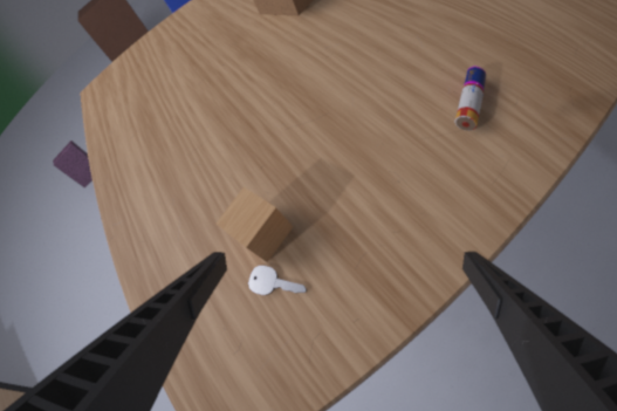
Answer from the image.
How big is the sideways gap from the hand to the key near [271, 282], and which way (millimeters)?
left by 62 mm
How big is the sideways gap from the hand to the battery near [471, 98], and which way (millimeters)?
right by 118 mm
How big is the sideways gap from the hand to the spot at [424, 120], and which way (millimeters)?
right by 78 mm
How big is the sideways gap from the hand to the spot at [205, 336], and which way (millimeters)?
left by 124 mm
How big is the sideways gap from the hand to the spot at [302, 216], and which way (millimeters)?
left by 38 mm
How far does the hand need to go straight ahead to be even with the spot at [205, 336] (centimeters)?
roughly 10.5 cm
